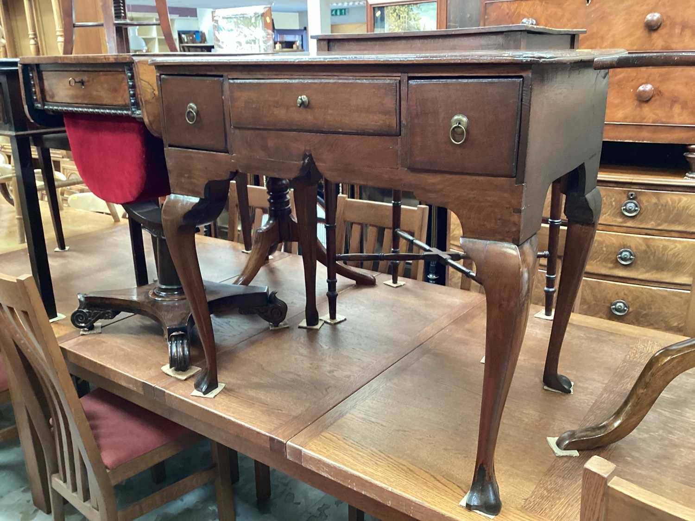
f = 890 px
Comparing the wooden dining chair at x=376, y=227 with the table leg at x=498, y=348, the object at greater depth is the wooden dining chair.
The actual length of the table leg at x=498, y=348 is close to 51 cm.
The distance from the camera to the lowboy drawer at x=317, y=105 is 180 cm.
